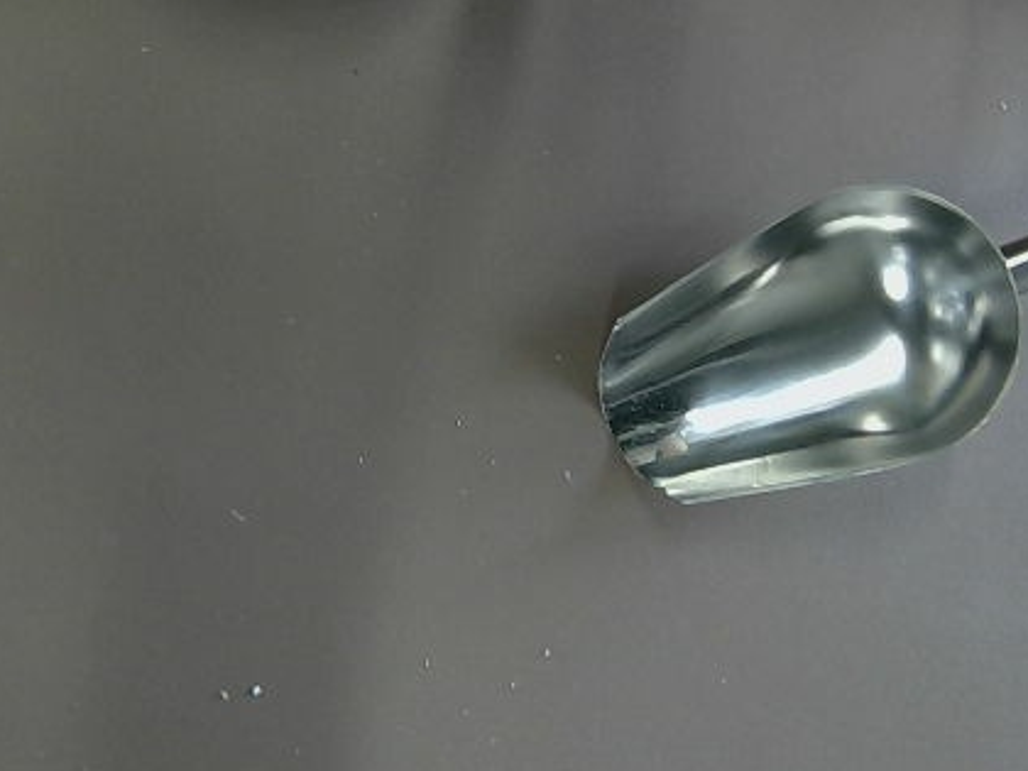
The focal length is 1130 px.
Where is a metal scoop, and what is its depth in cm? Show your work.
Position in the image: (816, 338)
Edge pixels: (891, 188), (977, 428)
Span in pixels = sqrt((977 - 891)^2 + (428 - 188)^2) = 255 px
Physical span ≈ 8.9 cm
Depth = focal length * physical span / span in pixels = 1130 * 8.9 / 255 = 39.4 cm
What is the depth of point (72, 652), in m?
0.392
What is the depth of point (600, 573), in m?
0.412
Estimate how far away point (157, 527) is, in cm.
40.0
